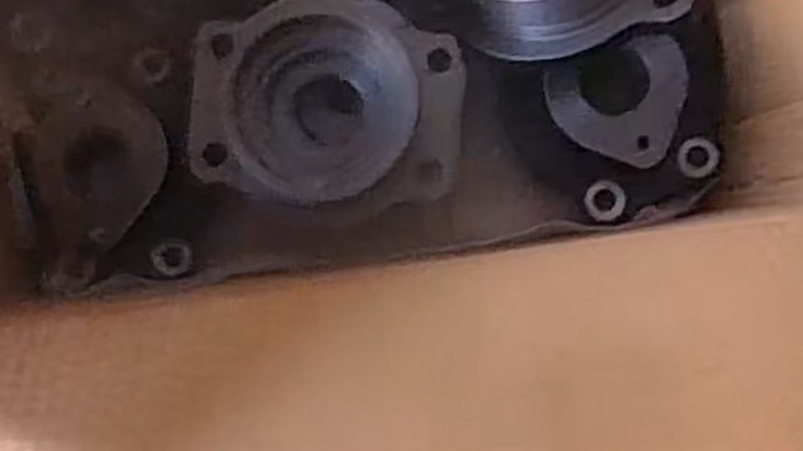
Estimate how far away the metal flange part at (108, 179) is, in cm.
45.0
